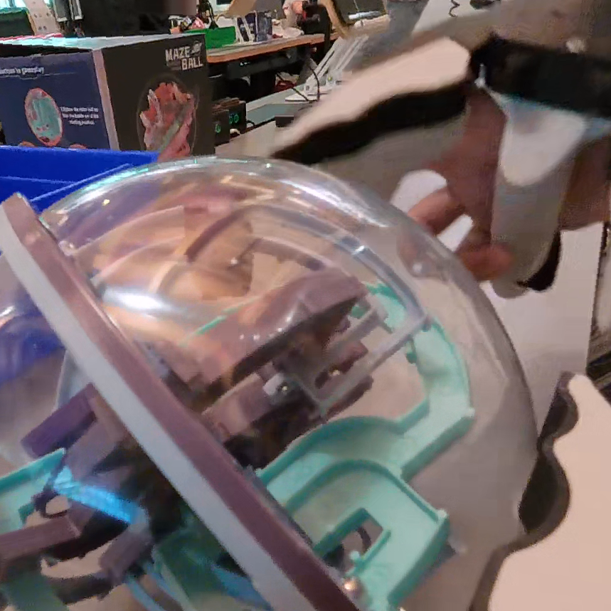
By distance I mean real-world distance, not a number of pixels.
Query: Quick check: how far is the spot at 77,437 from the spot at 185,572?
Result: 29 millimetres
Query: Tell me how far into the scene the spot at 185,572 sits, measured from the camera.
Result: 85 millimetres
Query: Find the distance between the spot at 292,237 and the camera.
Result: 119 millimetres
Query: In this photo, does the spot at 77,437 lie less than 40 millimetres from the point the shot was taken from? Reply YES or NO.
Result: NO
Query: i need the depth for the spot at 565,50
Result: 223 millimetres
Query: For this image, is the camera closer to the spot at 294,609 or not, when compared with the spot at 605,212? Reply YES or NO.
Result: YES
